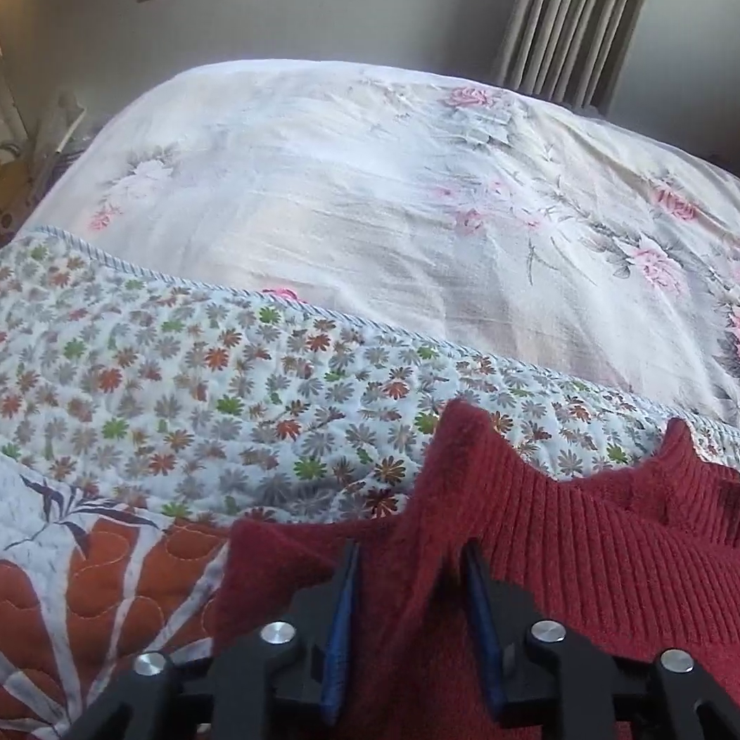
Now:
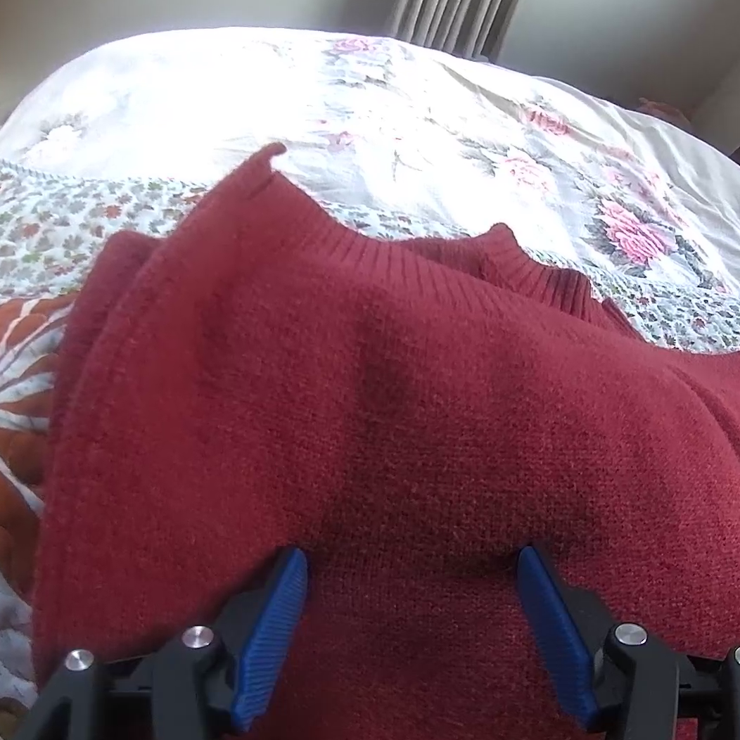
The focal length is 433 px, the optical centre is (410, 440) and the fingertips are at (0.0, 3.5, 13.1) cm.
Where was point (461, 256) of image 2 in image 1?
[651, 497]
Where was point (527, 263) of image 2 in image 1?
[701, 483]
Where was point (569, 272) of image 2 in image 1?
out of view
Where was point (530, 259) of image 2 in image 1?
[702, 474]
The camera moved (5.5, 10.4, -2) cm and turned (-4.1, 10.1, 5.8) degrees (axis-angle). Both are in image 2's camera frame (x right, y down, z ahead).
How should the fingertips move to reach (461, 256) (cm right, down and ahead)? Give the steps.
In image 1: (651, 497)
Lens distortion: too large to triangulate
Estimated depth ≈ 22.0 cm
Right of the camera ≈ 2.8 cm
Down from the camera ≈ -10.0 cm
Offset = (right, down, depth) − fingertips = (2.8, -10.0, 22.0) − (0.0, 3.5, 13.1) = (2.8, -13.5, 8.9) cm
If I closed now, would that point be between the fingertips? no
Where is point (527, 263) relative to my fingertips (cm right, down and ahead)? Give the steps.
In image 1: (701, 483)
Lens distortion: too large to triangulate
Estimated depth ≈ 25.2 cm
Right of the camera ≈ 7.4 cm
Down from the camera ≈ -11.3 cm
Offset = (right, down, depth) − fingertips = (7.4, -11.3, 25.2) − (0.0, 3.5, 13.1) = (7.4, -14.8, 12.1) cm
If I closed now, would that point be between the fingertips? no
